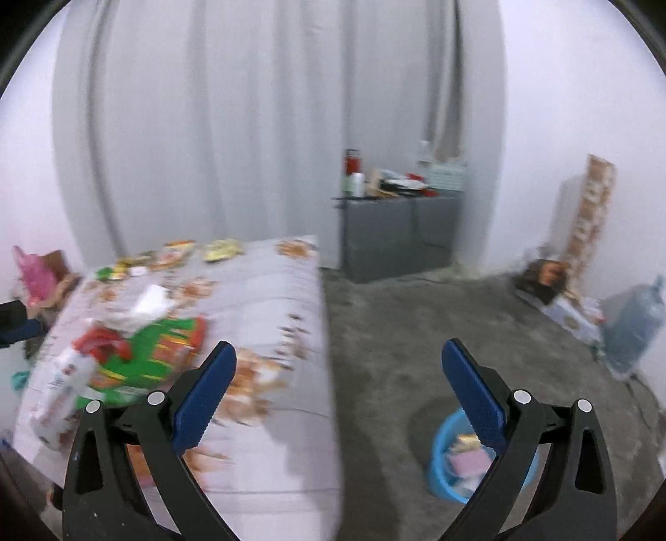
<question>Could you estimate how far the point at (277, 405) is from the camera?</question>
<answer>22.7 centimetres</answer>
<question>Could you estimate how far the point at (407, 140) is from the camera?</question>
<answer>113.9 centimetres</answer>
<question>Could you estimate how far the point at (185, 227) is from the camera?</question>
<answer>103.5 centimetres</answer>
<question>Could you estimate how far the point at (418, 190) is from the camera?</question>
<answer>105.0 centimetres</answer>
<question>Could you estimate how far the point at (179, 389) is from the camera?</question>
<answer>6.4 centimetres</answer>
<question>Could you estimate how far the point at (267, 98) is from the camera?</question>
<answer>79.9 centimetres</answer>
